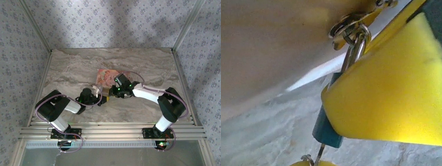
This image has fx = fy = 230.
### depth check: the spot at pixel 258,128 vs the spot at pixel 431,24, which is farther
Of the spot at pixel 258,128 and the spot at pixel 431,24, the one sitting further away is the spot at pixel 258,128.

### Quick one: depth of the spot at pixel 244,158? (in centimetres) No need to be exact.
From where the picture was taken, the spot at pixel 244,158 is about 12cm away.

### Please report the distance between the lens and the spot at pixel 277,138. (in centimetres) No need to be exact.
The estimated depth of the spot at pixel 277,138 from the camera is 14cm.

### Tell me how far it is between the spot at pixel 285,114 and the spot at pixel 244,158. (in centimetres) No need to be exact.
Straight-line distance, the spot at pixel 285,114 to the spot at pixel 244,158: 4cm.

